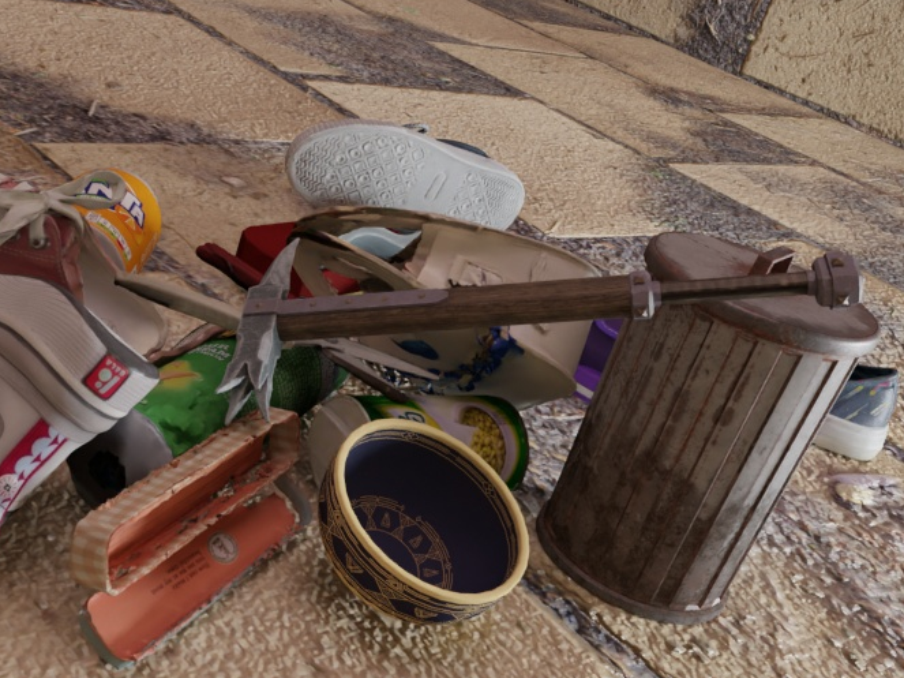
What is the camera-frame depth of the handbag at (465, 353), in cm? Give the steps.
Opposite edges: (294, 272), (590, 328)
Actual size parallel to the image plane ≈ 19.6 cm
Size in the image = sqrt((590 - 294)^2 + (328 - 272)^2) = 301 px
Focal length ≈ 1250 px
Distance from the camera = focal length * actual size / size in the image = 1250 * 19.6 / 301 = 81.4 cm
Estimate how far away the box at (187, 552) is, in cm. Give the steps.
Opposite edges: (76, 579), (300, 436)
Actual size parallel to the image plane ≈ 13.3 cm
Size in the image = sqrt((300 - 76)^2 + (579 - 436)^2) = 266 px
Distance from the camera = focal length * actual size / size in the image = 1250 * 13.3 / 266 = 62.5 cm
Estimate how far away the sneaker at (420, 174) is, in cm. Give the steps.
Opposite edges: (286, 155), (523, 185)
Actual size parallel to the image plane ≈ 20.8 cm
Size in the image = sqrt((523 - 286)^2 + (185 - 155)^2) = 239 px
Distance from the camera = focal length * actual size / size in the image = 1250 * 20.8 / 239 = 108.8 cm
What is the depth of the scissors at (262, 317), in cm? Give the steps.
Opposite edges: (117, 278), (445, 301)
Actual size parallel to the image plane ≈ 19.7 cm
Size in the image = sqrt((445 - 117)^2 + (301 - 278)^2) = 329 px
Distance from the camera = focal length * actual size / size in the image = 1250 * 19.7 / 329 = 74.8 cm
